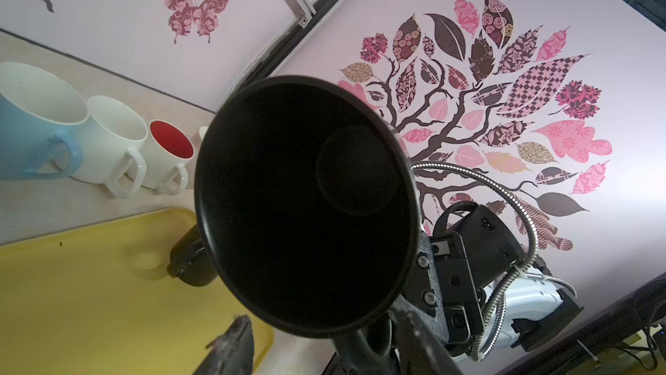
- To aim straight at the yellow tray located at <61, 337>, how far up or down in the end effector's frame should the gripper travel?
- 168 mm down
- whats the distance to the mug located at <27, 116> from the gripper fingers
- approximately 359 mm
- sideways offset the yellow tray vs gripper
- 250 mm left
